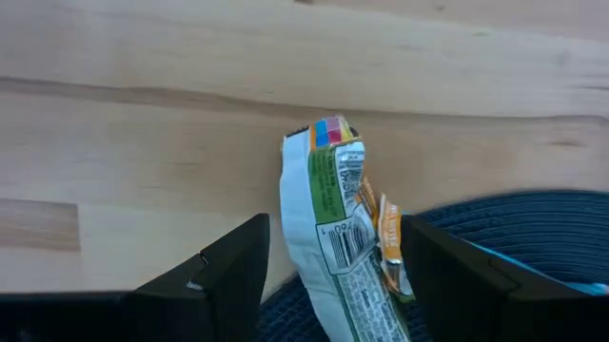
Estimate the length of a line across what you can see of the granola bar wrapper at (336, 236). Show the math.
True size ≈ 3.3 cm
Edges: (287, 247), (374, 228)
Size in the image = sqrt((374 - 287)^2 + (247 - 228)^2) = 89 px
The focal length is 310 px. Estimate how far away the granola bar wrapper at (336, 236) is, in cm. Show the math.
Depth = focal length * true size / size in the image = 310 * 3.3 / 89 = 11.5 cm
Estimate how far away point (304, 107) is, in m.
0.13
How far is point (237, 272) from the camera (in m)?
0.07
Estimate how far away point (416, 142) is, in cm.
13.4
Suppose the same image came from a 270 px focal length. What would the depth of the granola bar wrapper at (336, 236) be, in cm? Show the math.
Depth = focal length * true size / size in the image = 270 * 3.3 / 89 = 10.0 cm
